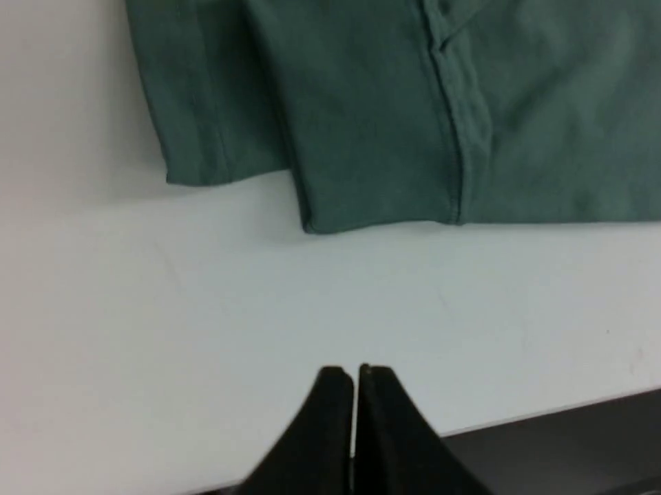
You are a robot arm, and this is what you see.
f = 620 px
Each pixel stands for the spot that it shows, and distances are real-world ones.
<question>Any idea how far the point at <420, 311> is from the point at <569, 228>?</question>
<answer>Looks like 6.8 cm.</answer>
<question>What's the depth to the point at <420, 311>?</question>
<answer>22.8 cm from the camera.</answer>
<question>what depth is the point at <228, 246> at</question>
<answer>Approximately 21.3 cm.</answer>
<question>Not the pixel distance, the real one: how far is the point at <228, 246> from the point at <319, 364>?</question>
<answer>Around 5.3 cm.</answer>
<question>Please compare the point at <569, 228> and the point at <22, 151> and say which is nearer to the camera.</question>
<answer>The point at <22, 151>.</answer>
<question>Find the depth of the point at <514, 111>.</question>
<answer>The camera is 23.0 cm from the point at <514, 111>.</answer>
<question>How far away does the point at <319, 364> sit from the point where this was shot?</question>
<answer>The depth is 22.3 cm.</answer>
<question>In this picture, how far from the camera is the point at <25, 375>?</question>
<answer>Maybe 20.2 cm.</answer>
